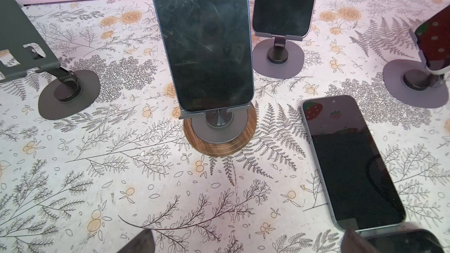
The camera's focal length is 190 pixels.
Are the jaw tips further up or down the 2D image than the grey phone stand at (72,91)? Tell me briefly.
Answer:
The jaw tips are further down in the 2D image.
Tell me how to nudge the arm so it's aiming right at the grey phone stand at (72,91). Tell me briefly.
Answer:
Roughly 10 in left and 0 in up.
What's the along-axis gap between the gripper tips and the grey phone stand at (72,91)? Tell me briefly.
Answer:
8 in more.
